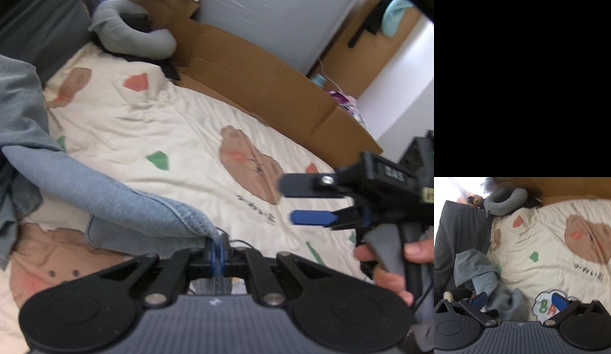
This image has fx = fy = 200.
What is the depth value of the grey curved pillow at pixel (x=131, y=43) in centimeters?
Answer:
40.9 cm
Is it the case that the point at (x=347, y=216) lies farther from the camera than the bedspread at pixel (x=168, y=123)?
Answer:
Nope
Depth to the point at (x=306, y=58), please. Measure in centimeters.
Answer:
51.1 cm
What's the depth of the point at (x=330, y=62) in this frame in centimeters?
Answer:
64.2 cm
